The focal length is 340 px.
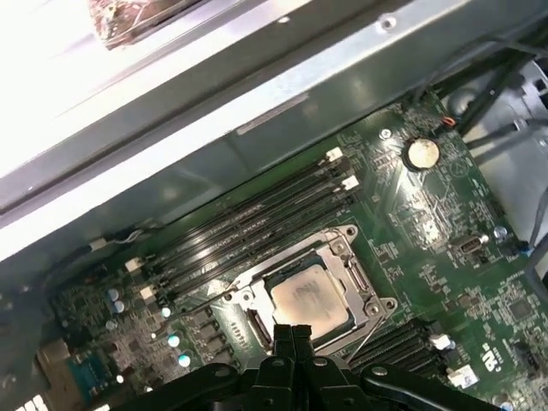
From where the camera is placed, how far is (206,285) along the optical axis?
0.232 metres

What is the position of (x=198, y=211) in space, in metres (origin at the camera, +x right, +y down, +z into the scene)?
(-0.050, 0.002, 0.233)

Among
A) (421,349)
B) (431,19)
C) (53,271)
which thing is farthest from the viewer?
(421,349)

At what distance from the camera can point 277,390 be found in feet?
0.311

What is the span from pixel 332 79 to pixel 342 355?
195 mm

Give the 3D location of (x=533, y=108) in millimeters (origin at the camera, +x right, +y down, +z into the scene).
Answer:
(186, -72, 238)

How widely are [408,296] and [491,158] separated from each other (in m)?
0.116

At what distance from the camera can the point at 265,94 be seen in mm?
83

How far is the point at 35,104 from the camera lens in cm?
26.3

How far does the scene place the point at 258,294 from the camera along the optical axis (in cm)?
22.3

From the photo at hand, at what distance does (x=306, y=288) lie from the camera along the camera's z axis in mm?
221

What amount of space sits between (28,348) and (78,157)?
155mm

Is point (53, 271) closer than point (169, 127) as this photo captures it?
No

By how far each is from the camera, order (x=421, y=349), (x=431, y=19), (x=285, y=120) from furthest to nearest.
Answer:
(x=421, y=349) > (x=285, y=120) > (x=431, y=19)

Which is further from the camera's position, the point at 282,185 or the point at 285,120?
the point at 282,185

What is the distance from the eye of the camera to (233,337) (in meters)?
0.231

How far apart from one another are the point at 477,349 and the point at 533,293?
5.3 centimetres

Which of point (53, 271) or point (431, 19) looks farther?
point (53, 271)

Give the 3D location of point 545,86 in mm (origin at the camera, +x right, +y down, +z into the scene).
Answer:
(181, -81, 222)

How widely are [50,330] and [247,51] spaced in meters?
0.228

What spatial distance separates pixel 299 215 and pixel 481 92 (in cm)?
15.6

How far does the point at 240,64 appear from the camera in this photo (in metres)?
0.082

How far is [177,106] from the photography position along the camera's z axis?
0.269 feet
